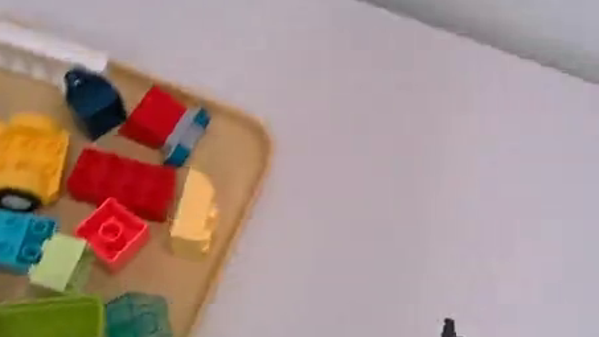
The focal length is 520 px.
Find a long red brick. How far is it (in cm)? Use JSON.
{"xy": [123, 184], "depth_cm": 32.9}
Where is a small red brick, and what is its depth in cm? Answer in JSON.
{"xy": [114, 234], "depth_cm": 31.9}
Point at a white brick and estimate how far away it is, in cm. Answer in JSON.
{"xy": [39, 52], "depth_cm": 35.5}
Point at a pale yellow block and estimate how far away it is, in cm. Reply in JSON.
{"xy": [193, 214], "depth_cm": 31.6}
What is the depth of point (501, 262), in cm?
37.0
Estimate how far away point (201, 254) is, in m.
0.326
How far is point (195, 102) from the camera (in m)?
0.391
